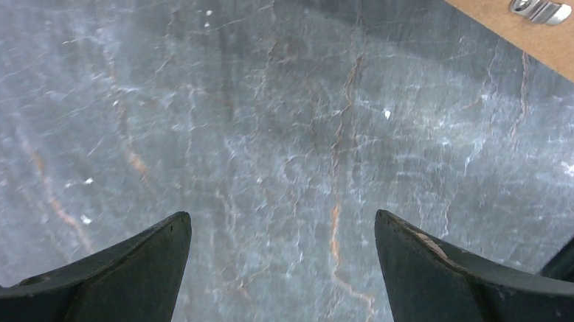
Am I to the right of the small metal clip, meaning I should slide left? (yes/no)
no
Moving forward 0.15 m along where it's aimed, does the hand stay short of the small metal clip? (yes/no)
no
